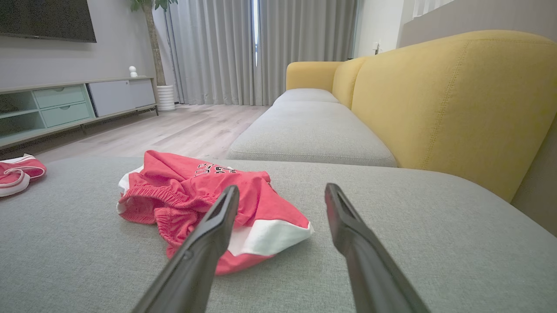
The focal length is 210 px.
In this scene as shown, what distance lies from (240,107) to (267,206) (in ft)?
11.468

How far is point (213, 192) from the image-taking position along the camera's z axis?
0.272 metres

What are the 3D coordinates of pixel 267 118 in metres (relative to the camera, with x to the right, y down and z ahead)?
(-0.055, -0.266, 1.023)

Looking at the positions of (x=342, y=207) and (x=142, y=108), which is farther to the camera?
(x=142, y=108)

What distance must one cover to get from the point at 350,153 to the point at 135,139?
2.005 m

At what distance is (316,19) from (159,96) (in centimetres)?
256.1

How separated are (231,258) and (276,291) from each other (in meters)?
0.053

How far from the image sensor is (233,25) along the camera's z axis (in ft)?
10.864

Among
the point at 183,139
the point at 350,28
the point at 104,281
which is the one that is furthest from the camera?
the point at 350,28

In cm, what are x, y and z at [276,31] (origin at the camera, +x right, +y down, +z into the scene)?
(-2.9, -220.0, 327.6)

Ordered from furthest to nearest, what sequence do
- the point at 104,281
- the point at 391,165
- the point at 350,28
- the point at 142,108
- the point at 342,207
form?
the point at 350,28, the point at 142,108, the point at 391,165, the point at 104,281, the point at 342,207

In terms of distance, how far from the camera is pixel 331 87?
2.659 m

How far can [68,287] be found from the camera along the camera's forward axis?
0.206 metres

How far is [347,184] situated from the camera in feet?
1.267

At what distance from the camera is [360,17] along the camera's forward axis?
278.2 cm

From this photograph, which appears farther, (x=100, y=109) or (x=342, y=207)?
(x=100, y=109)

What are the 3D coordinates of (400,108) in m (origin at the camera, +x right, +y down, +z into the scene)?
(0.413, -0.223, 0.720)

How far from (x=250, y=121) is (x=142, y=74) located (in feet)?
6.029

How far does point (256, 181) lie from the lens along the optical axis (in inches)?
10.30

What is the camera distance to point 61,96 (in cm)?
170.3

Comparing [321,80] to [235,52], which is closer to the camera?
[321,80]

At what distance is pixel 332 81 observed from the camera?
2.627 m
